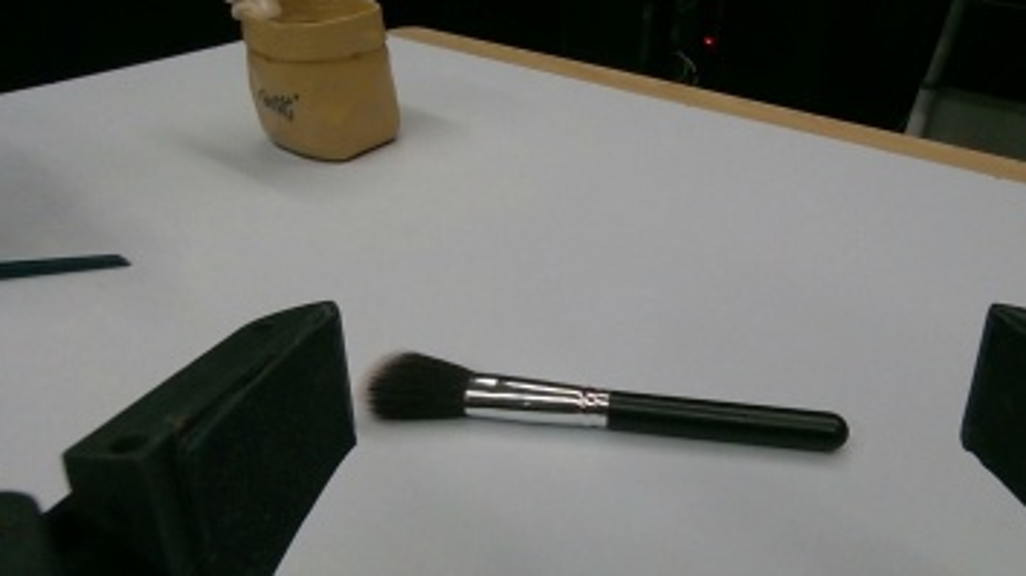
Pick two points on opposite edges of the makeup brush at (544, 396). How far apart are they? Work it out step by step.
Real size ~ 14.6 cm
Edge pixels: (369, 383), (840, 418)
Size in pixels = sqrt((840 - 369)**2 + (418 - 383)**2) = 472 px
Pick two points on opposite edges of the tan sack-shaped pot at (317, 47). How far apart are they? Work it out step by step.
Real size ~ 7.8 cm
Edge pixels: (250, 87), (390, 64)
Size in pixels = sqrt((390 - 250)**2 + (87 - 64)**2) = 142 px
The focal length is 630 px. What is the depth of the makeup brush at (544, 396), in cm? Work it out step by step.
Depth = focal length * real size / size in pixels = 630 * 14.6 / 472 = 19.5 cm
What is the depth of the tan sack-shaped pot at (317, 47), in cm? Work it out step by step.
Depth = focal length * real size / size in pixels = 630 * 7.8 / 142 = 34.6 cm
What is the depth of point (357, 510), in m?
0.177
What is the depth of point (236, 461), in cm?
6.2
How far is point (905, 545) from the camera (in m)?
0.171
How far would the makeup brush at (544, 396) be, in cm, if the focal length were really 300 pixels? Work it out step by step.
Depth = focal length * real size / size in pixels = 300 * 14.6 / 472 = 9.3 cm
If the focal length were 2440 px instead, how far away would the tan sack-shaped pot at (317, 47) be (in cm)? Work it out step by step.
Depth = focal length * real size / size in pixels = 2440 * 7.8 / 142 = 134.0 cm
